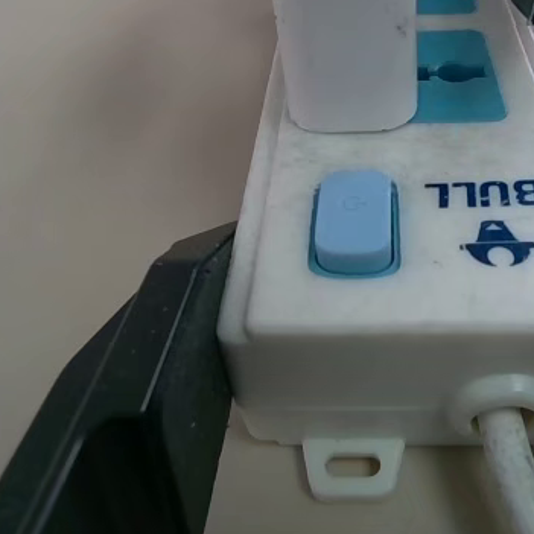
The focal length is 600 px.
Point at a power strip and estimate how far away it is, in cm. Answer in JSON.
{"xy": [479, 273], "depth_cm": 8.4}
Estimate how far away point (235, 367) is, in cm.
8.3
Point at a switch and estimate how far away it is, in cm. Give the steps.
Position in the image: (355, 222)
Edge pixels: (315, 222), (393, 222)
Size in the image = 393 − 315 = 78 px
Physical size ≈ 1.1 cm
Distance from the camera = focal length × physical size ÷ size in the image = 600 × 1.1 ÷ 78 = 8.5 cm
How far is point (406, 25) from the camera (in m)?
0.098
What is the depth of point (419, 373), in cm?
8.3
